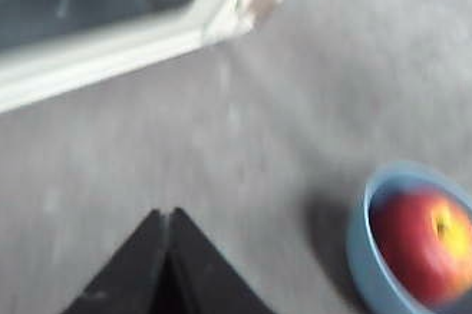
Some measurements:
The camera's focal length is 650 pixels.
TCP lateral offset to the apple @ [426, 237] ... Right 17.0 cm.
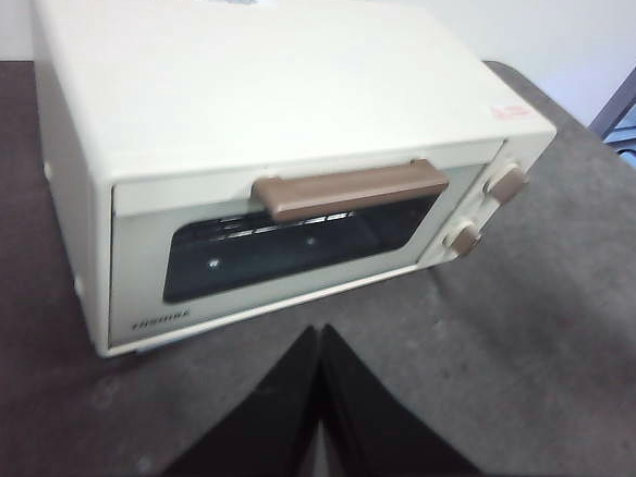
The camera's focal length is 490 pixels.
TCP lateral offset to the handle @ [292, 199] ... Left 1.7 cm.
